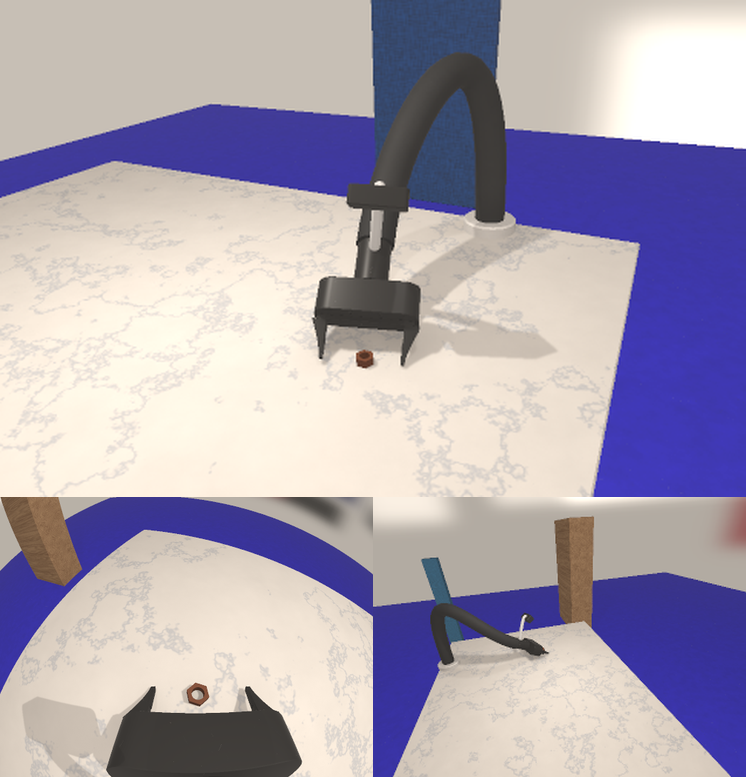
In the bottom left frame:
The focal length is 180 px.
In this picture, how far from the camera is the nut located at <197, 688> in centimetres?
16

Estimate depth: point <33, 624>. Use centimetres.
122

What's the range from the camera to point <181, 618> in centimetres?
22

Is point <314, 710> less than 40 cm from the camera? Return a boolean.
True

